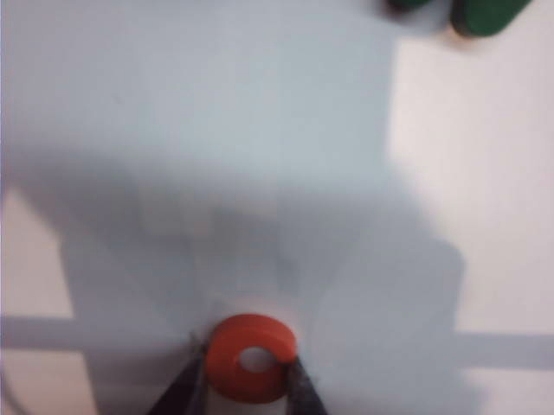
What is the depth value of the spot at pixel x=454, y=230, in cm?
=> 8.3 centimeters.
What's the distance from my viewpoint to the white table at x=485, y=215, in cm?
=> 8.2 centimeters.
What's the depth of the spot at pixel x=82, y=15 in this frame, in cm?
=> 7.1 centimeters.
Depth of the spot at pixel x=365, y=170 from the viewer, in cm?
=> 7.9 centimeters.
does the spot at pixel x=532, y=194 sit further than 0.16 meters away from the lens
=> No.
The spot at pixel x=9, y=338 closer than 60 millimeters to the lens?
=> No.
